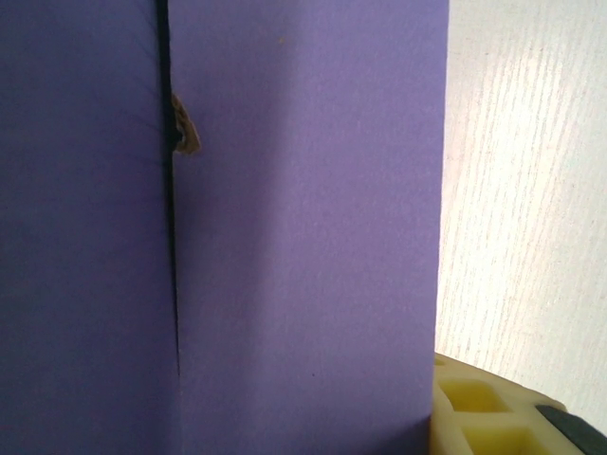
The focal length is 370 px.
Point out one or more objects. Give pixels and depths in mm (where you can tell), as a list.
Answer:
- pale table (523, 190): 155 mm
- paper box (303, 237)

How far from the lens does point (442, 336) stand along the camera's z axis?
0.16 meters

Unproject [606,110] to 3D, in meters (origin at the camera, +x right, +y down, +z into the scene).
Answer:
(0.126, -0.048, 0.151)

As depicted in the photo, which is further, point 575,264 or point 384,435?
point 575,264

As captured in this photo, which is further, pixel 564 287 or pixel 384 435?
pixel 564 287

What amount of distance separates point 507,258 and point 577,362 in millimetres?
58

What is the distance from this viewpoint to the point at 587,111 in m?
0.15

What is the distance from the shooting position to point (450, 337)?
0.16 m

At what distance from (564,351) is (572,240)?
0.05 metres

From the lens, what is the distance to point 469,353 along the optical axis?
16.3 centimetres

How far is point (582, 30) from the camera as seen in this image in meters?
0.15

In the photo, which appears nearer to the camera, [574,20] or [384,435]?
[384,435]

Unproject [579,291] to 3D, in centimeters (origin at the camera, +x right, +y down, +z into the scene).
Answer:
(12.1, 2.8, 16.0)

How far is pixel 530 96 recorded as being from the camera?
5.95 inches

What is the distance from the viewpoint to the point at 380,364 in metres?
0.06

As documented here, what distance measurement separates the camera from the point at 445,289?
0.526 ft
